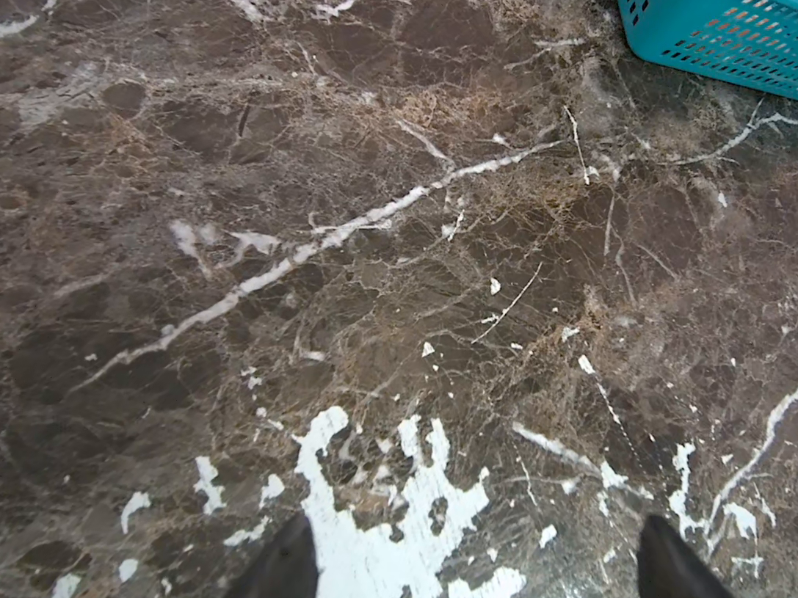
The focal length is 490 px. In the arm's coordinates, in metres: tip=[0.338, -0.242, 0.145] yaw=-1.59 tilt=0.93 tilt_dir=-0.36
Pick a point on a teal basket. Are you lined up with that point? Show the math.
Teal basket: at (778, 43)
Where the gripper would land if it went straight down: (335, 510)
Gap right in the image: about 0.274 m
Gap up in the image: about 0.283 m
Image right, in the arm's axes = (cos(yaw), sin(yaw)) = (cos(-1.59), sin(-1.59)) = (-0.019, -1.000)
Image up, in the arm's axes = (-sin(yaw), cos(yaw)) = (1.000, -0.019)
Move = gap right * image right + gap up * image up = 0.274 * (-0.019, -1.000) + 0.283 * (1.000, -0.019) = (0.278, -0.279) m
Goal = tip + move = (0.338, -0.242) + (0.278, -0.279) = (0.616, -0.521) m
Length of the move = sqrt(0.278^2 + (-0.279)^2) = 0.394 m
Lined up (within 0.02 m)? 0.394 >= 0.02, so no
